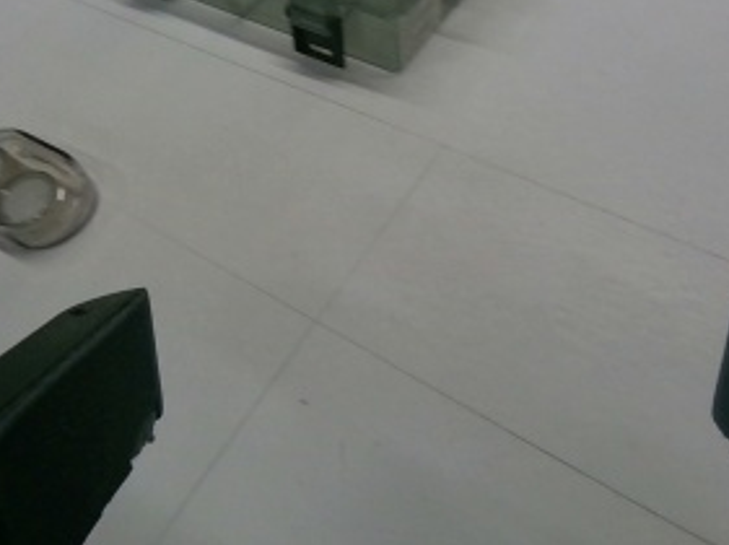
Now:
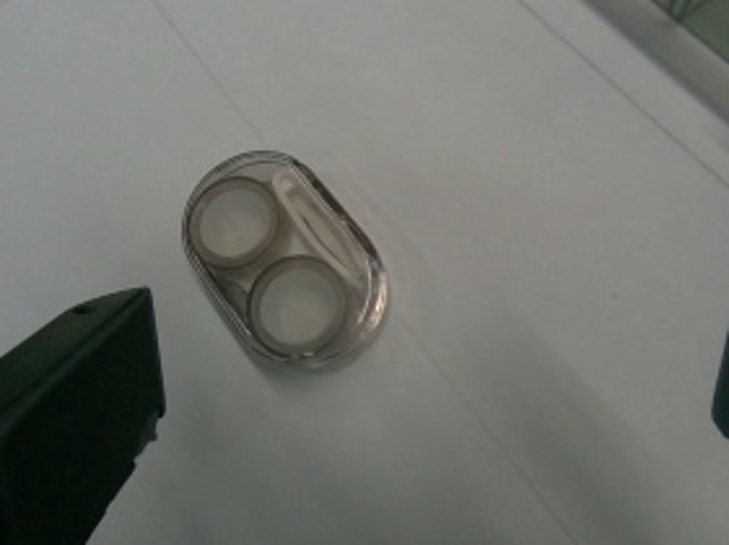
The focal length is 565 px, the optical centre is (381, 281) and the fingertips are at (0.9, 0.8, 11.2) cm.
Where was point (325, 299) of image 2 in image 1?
[42, 191]
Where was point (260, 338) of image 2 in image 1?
[4, 223]
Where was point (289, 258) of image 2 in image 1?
[17, 177]
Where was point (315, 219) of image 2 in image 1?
[32, 155]
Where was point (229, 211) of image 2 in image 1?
out of view
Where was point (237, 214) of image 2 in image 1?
out of view
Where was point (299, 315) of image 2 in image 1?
[27, 204]
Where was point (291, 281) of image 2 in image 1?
[22, 187]
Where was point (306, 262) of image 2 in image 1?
[31, 175]
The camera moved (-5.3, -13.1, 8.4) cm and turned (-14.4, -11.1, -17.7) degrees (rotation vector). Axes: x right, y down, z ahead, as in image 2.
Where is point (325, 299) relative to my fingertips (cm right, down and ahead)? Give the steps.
Same point in image 1: (42, 191)
Lens distortion: small
Corrected for the turn = (42, 191) rotated by (14.4, 11.1, 17.7) degrees = (216, -33)
Parallax in y = -33 - 299 = -332 px
Pixels from centre = -33 - 281 = -314 px
Depth = (focal length * move down - pixels from centre * move ahead) / parallax = (565 * (-13.1) - (-314) * 8.4) / (-332) = (-7401.5 - (-2637.6)) / (-332) = -4763.9 / (-332) = 14.3 cm
Right of the camera = (x - centre x) * depth / focal length = (325 - 381) * 14.3 / 565 = -1.4 cm
Down from the camera = (y - centre y) * depth / focal length = (299 - 281) * 14.3 / 565 = 0.5 cm
Offset = (right, down, depth) - fingertips = (-1.4, 0.5, 14.3) - (0.9, 0.8, 11.2) = (-2.3, -0.3, 3.1) cm
Would the fingertips close on that exact spot? no
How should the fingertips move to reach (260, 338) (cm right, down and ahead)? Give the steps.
Same point in image 1: (4, 223)
Lens distortion: small
Corrected for the turn = (4, 223) rotated by (14.4, 11.1, 17.7) degrees = (177, -9)
Parallax in y = -9 - 338 = -347 px
Pixels from centre = -9 - 281 = -290 px
Depth = (focal length * move down - pixels from centre * move ahead) / parallax = (565 * (-13.1) - (-290) * 8.4) / (-347) = (-7401.5 - (-2436)) / (-347) = -4965.5 / (-347) = 14.3 cm
Right of the camera = (x - centre x) * depth / focal length = (260 - 381) * 14.3 / 565 = -3.1 cm
Down from the camera = (y - centre y) * depth / focal length = (338 - 281) * 14.3 / 565 = 1.4 cm
Offset = (right, down, depth) - fingertips = (-3.1, 1.4, 14.3) - (0.9, 0.8, 11.2) = (-4.0, 0.6, 3.1) cm
Would the fingertips close on that exact spot? no
